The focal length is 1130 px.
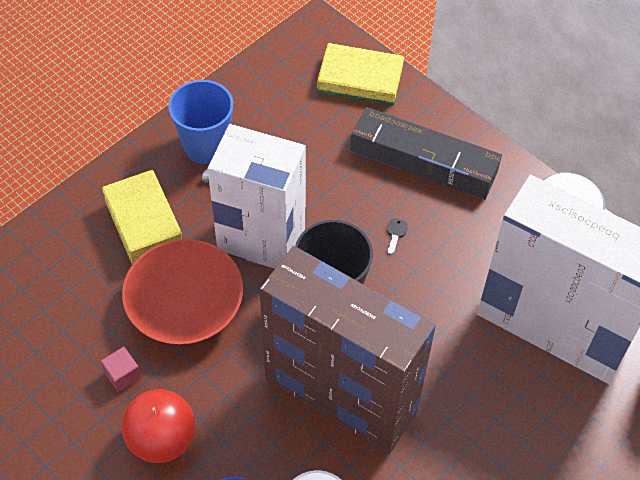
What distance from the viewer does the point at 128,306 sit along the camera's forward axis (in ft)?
4.088

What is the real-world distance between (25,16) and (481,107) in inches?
40.30

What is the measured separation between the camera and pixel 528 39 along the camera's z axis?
174.2 cm

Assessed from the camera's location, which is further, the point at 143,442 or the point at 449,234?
the point at 449,234

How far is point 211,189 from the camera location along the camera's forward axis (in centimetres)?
121.1

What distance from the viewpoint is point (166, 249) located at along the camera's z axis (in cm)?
128.8

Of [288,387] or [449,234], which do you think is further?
[449,234]

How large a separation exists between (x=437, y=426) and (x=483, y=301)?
0.149m

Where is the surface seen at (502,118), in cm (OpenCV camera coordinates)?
(31.0, -20.7, 192.2)

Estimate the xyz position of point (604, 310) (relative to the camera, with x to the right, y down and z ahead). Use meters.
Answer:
(0.286, 0.071, 1.134)

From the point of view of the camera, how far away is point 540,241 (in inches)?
43.54

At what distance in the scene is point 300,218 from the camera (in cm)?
128.9

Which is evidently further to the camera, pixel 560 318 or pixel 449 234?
pixel 449 234

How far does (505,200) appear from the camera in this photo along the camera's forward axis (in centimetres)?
136.4

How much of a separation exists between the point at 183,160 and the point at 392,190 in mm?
259

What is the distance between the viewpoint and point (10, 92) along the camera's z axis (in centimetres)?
226.7

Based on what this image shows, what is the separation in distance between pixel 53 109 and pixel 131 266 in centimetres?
106.7
